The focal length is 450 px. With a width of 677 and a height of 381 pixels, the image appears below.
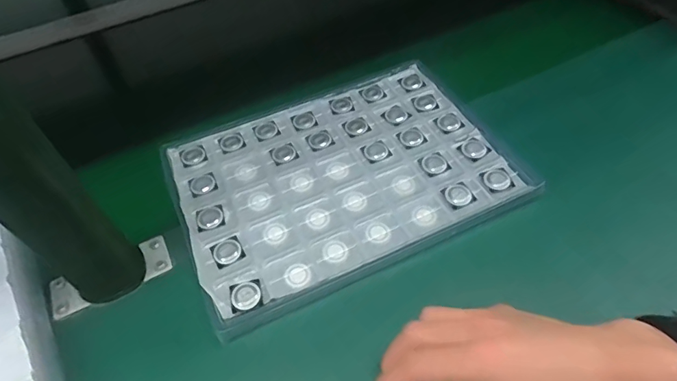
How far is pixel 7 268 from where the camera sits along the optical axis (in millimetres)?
368

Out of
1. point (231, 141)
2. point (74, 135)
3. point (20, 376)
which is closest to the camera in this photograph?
point (20, 376)

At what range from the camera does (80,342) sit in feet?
1.22

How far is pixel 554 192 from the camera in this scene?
0.90 m

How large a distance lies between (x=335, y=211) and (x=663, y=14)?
0.55m

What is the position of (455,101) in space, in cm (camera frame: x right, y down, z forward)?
(12.9, -9.9, 50.1)

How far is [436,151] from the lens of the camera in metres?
0.46

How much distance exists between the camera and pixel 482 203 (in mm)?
414

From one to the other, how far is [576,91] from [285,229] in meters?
0.62

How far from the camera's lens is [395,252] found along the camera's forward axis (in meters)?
0.39

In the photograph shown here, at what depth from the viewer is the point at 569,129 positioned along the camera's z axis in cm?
82.2

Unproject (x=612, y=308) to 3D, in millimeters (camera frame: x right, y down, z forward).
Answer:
(551, 238, 911)

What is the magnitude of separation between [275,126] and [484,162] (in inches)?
8.81

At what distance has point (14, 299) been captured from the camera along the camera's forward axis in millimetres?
353

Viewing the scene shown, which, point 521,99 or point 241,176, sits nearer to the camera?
point 241,176

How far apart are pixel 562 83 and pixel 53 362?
0.81 metres

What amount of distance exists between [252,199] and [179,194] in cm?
7.3

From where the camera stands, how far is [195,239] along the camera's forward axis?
1.338ft

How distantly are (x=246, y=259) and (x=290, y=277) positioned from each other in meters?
0.04

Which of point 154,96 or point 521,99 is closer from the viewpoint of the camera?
point 521,99

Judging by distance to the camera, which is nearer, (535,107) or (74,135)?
(535,107)

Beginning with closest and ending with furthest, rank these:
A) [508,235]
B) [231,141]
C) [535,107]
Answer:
[231,141] < [535,107] < [508,235]

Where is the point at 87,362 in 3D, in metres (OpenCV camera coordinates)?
(-0.203, 0.139, 0.366)
